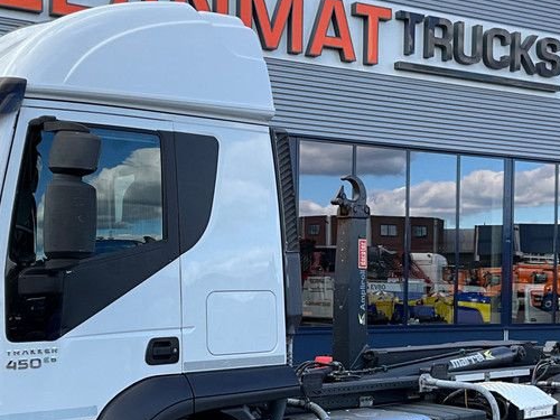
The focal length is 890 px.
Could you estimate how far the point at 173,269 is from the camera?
4.45 m

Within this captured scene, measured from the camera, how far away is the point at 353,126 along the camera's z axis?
16.9 m

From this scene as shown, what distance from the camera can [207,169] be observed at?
4716mm

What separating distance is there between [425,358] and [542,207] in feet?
43.7

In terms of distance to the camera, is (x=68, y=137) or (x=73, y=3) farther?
(x=73, y=3)

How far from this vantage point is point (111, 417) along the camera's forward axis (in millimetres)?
4092

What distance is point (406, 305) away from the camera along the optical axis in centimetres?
1724

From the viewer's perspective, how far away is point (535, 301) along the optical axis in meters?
19.4

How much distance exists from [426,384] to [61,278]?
3.31 meters

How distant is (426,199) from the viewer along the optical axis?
701 inches

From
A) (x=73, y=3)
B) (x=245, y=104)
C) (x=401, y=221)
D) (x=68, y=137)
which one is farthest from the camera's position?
(x=401, y=221)

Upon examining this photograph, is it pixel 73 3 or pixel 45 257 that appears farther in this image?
pixel 73 3

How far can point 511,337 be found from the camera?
749 inches

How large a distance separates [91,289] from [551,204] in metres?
17.0

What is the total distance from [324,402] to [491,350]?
82.8 inches

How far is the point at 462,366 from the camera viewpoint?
692 centimetres

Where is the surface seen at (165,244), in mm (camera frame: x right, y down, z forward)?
(-574, 174, 4456)

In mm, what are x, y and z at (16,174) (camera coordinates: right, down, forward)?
(-1184, -160, 4008)

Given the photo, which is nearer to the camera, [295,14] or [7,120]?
[7,120]

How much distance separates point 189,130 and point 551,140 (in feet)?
53.7

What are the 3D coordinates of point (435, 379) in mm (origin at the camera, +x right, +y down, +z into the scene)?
(1133, 1235, 6480)

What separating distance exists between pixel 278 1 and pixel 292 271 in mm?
11726

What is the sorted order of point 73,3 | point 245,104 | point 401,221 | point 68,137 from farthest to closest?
1. point 401,221
2. point 73,3
3. point 245,104
4. point 68,137
